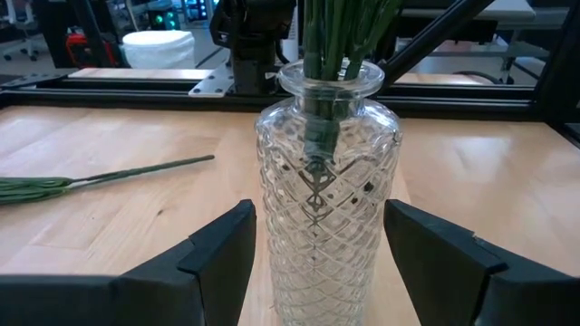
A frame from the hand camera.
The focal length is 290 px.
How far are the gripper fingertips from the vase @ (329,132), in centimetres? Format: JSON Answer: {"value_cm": 3.3}
